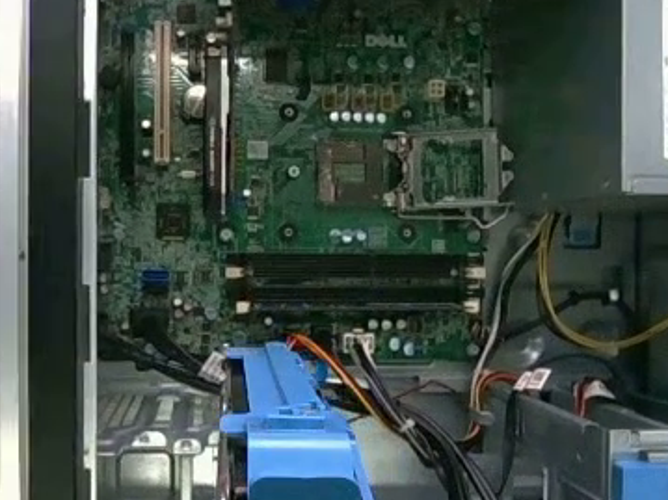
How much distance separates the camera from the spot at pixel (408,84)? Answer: 47.7 cm
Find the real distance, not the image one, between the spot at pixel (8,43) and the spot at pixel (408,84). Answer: 25.6 cm
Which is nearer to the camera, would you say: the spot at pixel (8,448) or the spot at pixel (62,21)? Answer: the spot at pixel (62,21)
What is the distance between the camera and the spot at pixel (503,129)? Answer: 47.1 cm
